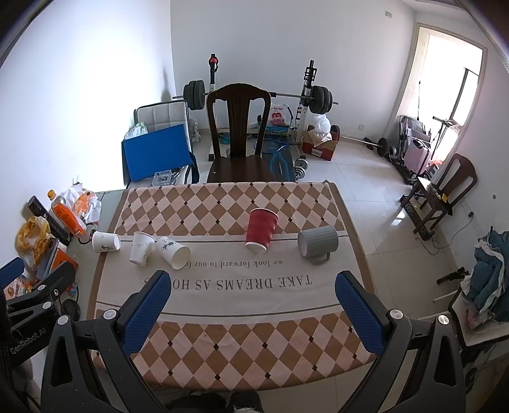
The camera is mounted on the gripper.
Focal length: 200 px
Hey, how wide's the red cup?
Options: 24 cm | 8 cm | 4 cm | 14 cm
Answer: 8 cm
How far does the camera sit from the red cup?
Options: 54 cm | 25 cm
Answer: 54 cm
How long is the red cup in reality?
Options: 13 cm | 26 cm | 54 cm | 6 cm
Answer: 13 cm
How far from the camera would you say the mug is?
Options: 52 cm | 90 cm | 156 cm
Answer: 52 cm
